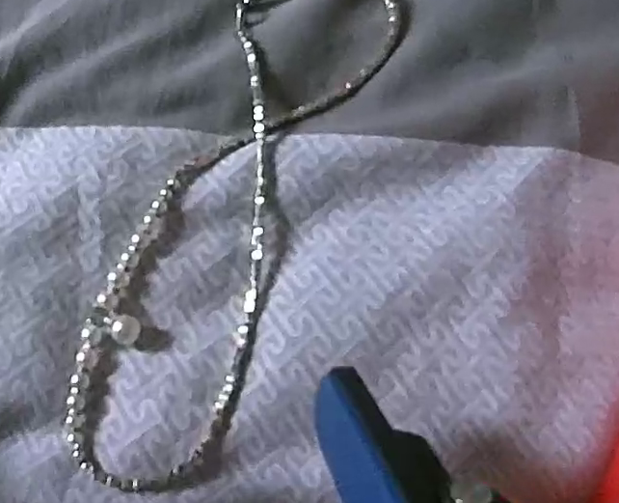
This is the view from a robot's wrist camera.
0.09 metres: is point (39, 115) farther than that from the camera? -> Yes.
0.4 metres: is point (568, 18) farther than that from the camera? -> No.
0.21 metres: is point (66, 320) farther than that from the camera? -> No.
